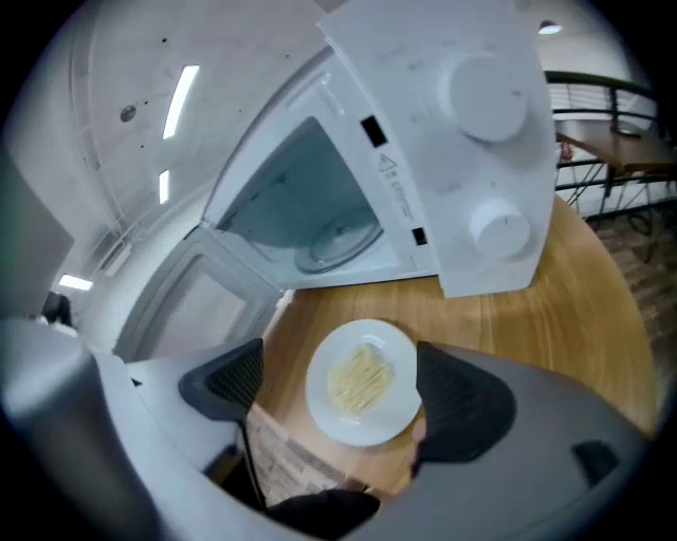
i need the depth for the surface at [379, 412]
~0.136 m
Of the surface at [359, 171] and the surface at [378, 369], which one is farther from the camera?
the surface at [378, 369]
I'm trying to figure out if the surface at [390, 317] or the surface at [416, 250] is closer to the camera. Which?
the surface at [416, 250]
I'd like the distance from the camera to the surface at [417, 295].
~0.205 m
